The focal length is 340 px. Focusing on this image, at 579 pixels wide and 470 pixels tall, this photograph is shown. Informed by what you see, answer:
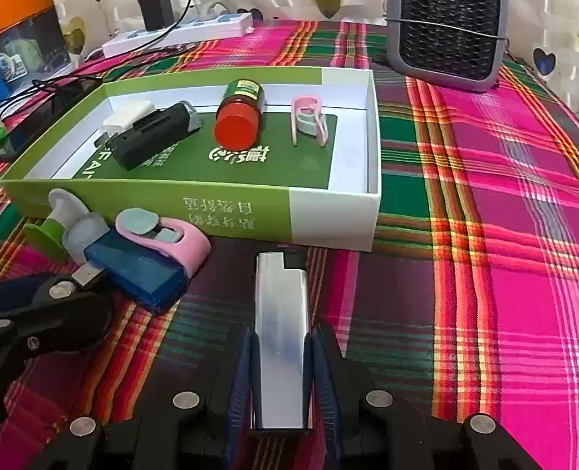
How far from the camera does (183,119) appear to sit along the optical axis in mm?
227

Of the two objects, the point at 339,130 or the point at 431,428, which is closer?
the point at 431,428

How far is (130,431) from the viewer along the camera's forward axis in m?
0.07

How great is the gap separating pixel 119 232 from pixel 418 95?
26.4 centimetres

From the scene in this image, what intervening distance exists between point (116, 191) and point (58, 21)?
56.1 cm

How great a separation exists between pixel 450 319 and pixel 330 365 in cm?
6.9

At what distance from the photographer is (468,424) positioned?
64 millimetres

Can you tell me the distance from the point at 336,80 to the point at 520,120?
0.18m

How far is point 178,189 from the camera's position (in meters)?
0.15

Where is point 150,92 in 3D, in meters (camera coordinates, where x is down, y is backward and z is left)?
(-0.127, -0.265, 0.121)

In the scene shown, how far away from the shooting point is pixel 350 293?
0.477ft

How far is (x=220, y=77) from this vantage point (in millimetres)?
249

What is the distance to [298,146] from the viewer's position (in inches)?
8.61

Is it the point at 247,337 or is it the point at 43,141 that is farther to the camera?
the point at 43,141

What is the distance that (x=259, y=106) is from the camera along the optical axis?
0.711 feet

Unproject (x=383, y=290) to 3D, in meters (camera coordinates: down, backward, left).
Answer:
(0.024, -0.145, -0.041)

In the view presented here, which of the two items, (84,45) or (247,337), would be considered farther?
(84,45)

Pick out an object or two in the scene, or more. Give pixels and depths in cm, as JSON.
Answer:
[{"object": "silver lighter", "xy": [280, 320], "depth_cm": 12.4}, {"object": "green box tray", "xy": [225, 220], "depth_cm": 15.9}]
